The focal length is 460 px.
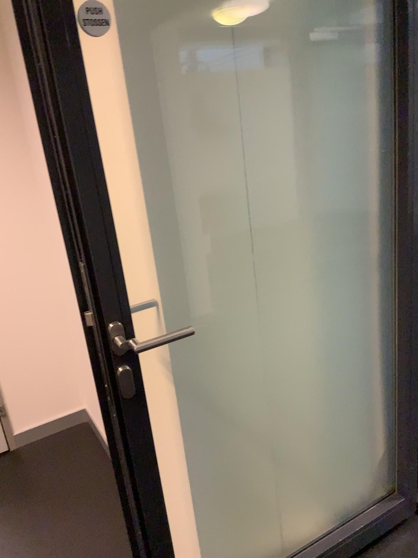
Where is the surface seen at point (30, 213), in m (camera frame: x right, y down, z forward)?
(-0.84, -0.28, 2.19)

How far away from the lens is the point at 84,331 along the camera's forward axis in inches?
40.2

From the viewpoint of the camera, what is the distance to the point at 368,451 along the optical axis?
1637mm

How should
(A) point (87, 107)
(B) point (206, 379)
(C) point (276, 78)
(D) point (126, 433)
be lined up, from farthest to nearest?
1. (B) point (206, 379)
2. (C) point (276, 78)
3. (D) point (126, 433)
4. (A) point (87, 107)

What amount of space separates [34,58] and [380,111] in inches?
37.0

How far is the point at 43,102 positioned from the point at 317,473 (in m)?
1.37

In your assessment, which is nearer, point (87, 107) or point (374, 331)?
point (87, 107)

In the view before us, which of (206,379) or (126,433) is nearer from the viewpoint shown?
(126,433)

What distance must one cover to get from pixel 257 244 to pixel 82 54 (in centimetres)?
61

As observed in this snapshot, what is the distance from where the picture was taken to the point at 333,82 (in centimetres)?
125

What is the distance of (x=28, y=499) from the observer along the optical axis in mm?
2053

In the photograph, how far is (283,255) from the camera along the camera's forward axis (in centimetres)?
129

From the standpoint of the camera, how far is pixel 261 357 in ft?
4.33

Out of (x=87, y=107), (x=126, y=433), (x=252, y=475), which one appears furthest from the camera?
(x=252, y=475)

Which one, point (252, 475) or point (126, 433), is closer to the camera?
point (126, 433)

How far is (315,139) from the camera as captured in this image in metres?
1.26

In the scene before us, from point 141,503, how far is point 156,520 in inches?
2.5

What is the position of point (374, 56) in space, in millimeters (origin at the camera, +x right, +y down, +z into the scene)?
(453, -588, 1259)

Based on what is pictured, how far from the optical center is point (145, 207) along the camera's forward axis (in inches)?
41.8

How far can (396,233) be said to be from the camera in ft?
4.68

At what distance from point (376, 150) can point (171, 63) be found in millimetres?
678

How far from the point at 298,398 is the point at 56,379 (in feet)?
5.06

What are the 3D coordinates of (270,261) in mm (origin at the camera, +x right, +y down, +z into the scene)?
(170, -31, 1267)
